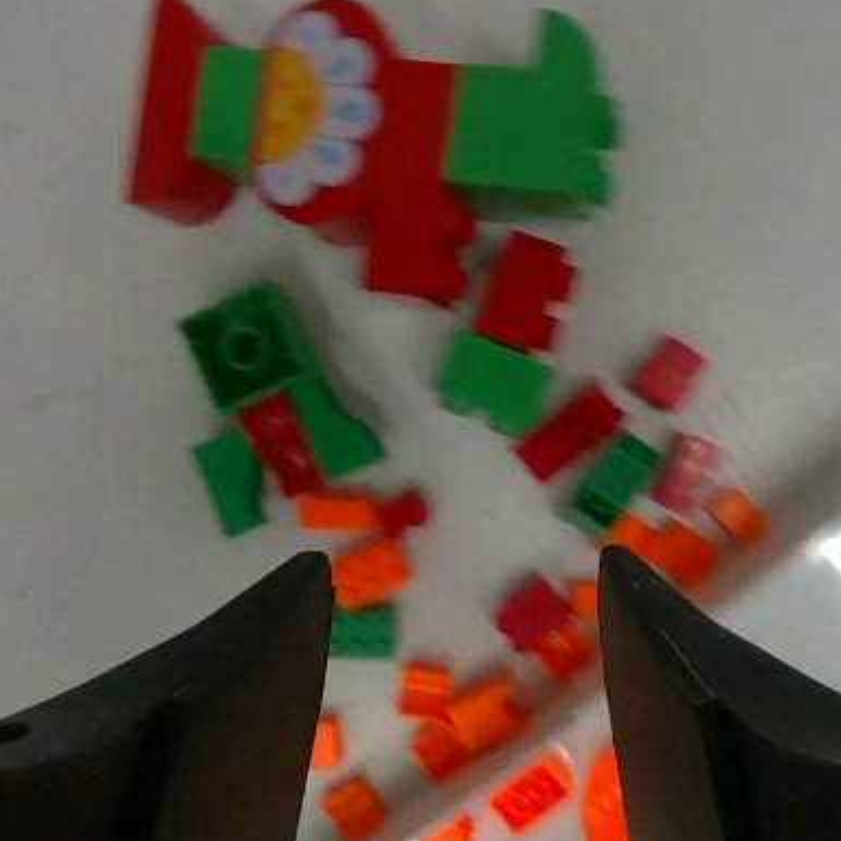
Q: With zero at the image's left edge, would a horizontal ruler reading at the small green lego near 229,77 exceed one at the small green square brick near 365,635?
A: no
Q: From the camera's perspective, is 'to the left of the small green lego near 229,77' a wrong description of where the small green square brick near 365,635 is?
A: yes
